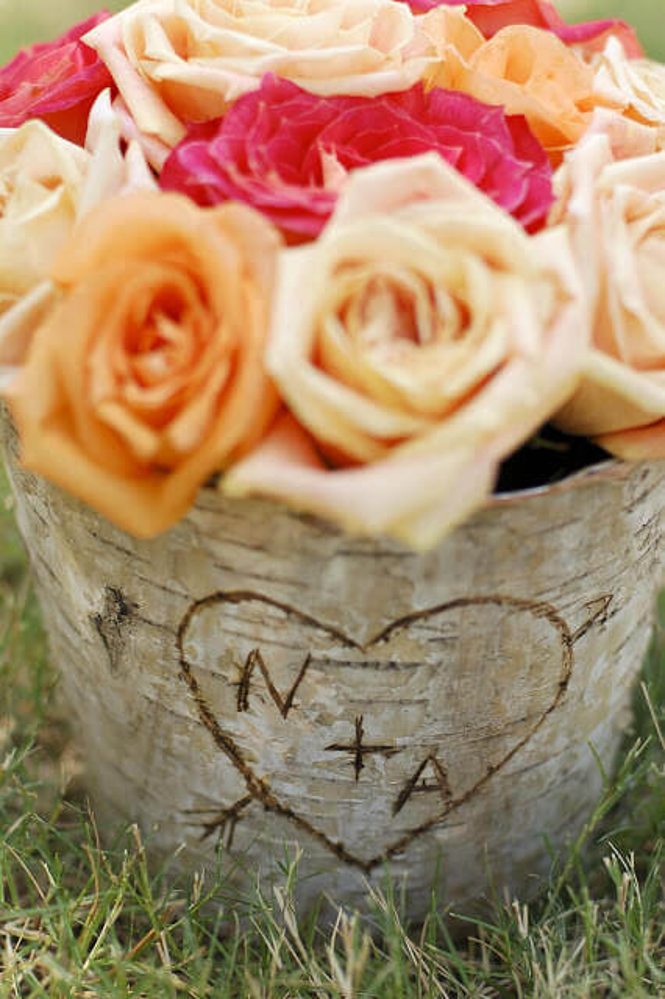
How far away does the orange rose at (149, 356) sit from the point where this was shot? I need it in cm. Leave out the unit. 33.6
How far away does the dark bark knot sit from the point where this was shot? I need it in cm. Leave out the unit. 41.0
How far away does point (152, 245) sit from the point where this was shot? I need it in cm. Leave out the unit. 33.8
